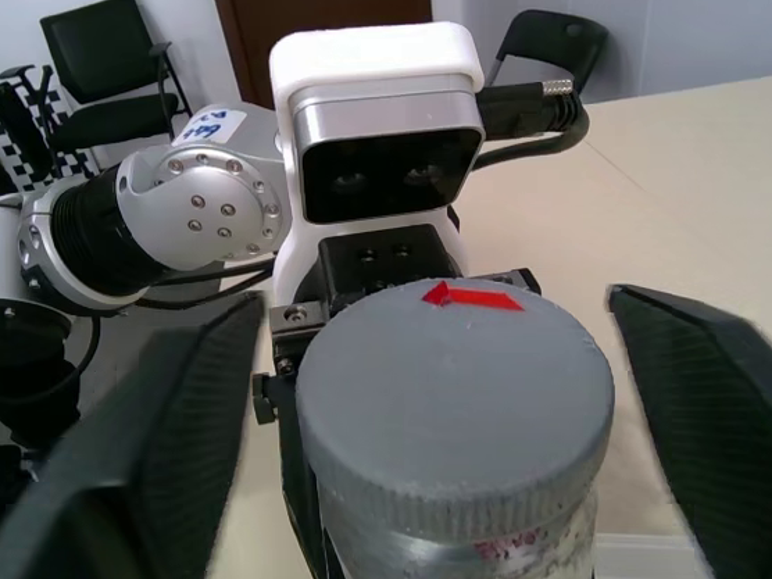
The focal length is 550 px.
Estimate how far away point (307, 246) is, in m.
0.159
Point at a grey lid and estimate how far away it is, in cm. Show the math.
Location: (456, 420)
Edge pixels: (299, 410), (613, 410)
Apparent span = 613 - 299 = 314 px
Real span ≈ 4.4 cm
Distance = focal length × real span / apparent span = 550 × 4.4 / 314 = 7.7 cm
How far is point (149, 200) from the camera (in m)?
0.215
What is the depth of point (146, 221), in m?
0.220
